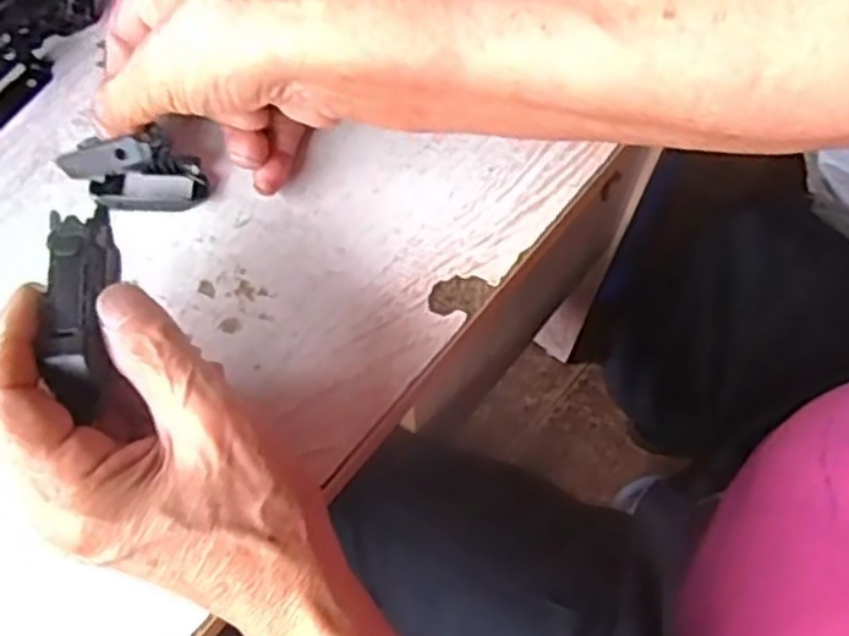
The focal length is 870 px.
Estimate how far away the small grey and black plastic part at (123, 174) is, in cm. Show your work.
Opposite edges: (55, 162), (200, 163)
Actual span ≈ 6.2 cm
Apparent span = √((200 − 55)² + (163 − 162)²) = 145 px
Distance from the camera = focal length × actual span ÷ apparent span = 870 × 6.2 ÷ 145 = 37.2 cm
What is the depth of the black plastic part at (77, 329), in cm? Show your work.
Opposite edges: (98, 205), (91, 424)
Actual span ≈ 7.4 cm
Apparent span = √((98 − 91)² + (424 − 205)²) = 219 px
Distance from the camera = focal length × actual span ÷ apparent span = 870 × 7.4 ÷ 219 = 29.4 cm
